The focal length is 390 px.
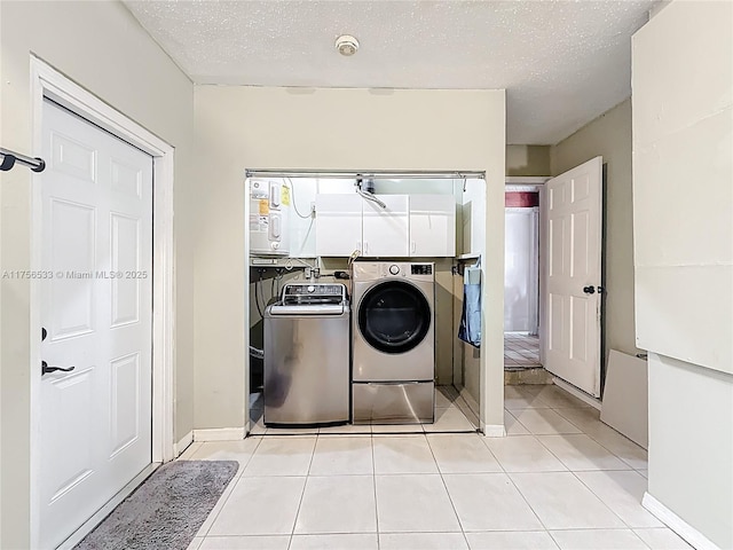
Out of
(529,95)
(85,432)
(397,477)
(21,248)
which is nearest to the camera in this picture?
(21,248)

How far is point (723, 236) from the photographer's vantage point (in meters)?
1.48

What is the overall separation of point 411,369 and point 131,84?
2.53m

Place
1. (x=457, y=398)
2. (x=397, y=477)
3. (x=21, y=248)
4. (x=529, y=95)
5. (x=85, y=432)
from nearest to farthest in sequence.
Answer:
(x=21, y=248), (x=85, y=432), (x=397, y=477), (x=529, y=95), (x=457, y=398)

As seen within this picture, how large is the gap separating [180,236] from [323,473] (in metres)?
1.73

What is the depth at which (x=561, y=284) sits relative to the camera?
370 centimetres

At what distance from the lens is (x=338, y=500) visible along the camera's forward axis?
2.01 m

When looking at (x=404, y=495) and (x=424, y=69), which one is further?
(x=424, y=69)

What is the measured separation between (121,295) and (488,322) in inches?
92.0

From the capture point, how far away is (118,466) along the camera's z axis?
2055mm

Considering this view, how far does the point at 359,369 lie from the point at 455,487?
111cm

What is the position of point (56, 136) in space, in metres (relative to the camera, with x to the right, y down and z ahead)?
(-1.30, -0.58, 1.62)

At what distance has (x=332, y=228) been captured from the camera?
11.5ft

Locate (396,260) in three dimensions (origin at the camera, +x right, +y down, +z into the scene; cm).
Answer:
(30, -14, 383)

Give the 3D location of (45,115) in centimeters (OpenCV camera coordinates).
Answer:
(-129, -64, 155)

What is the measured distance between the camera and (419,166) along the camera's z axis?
278 centimetres

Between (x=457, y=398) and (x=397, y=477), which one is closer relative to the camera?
(x=397, y=477)

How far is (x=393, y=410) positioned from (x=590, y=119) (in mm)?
3024

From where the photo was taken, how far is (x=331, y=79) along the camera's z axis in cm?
262

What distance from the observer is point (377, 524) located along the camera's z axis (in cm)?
181

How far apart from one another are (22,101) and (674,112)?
2577 millimetres

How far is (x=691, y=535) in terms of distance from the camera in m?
1.65

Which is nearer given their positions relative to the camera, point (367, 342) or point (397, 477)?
point (397, 477)
